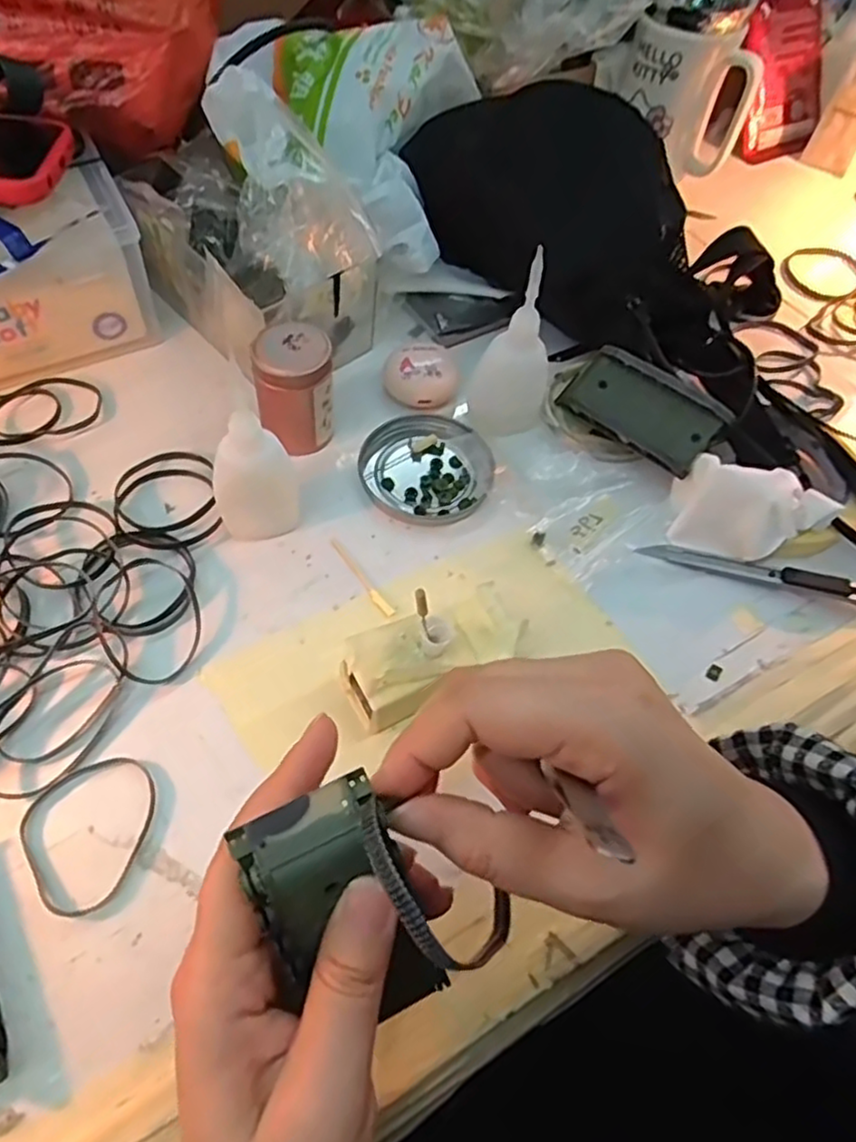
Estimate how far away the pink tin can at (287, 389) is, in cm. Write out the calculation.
Edges: (290, 321), (293, 456)
True size ≈ 7.8 cm
Size in the image = √((293 - 290)² + (456 - 321)²) = 135 px
Focal length ≈ 680 px
Depth = focal length × true size / size in the image = 680 × 7.8 / 135 = 39.3 cm
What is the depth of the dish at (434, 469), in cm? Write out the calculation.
Edges: (357, 469), (494, 469)
True size ≈ 8.2 cm
Size in the image = 494 - 357 = 137 px
Depth = focal length × true size / size in the image = 680 × 8.2 / 137 = 40.7 cm
